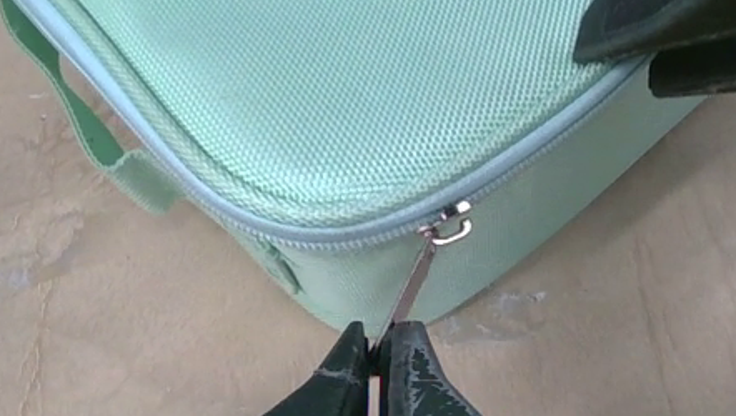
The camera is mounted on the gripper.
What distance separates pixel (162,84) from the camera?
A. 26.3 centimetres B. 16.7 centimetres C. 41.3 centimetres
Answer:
B. 16.7 centimetres
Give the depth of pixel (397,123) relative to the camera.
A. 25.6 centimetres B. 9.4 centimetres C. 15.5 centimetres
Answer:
C. 15.5 centimetres
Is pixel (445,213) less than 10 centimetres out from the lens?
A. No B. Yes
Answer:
A. No
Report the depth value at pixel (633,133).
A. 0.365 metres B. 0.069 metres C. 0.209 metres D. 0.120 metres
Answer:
C. 0.209 metres
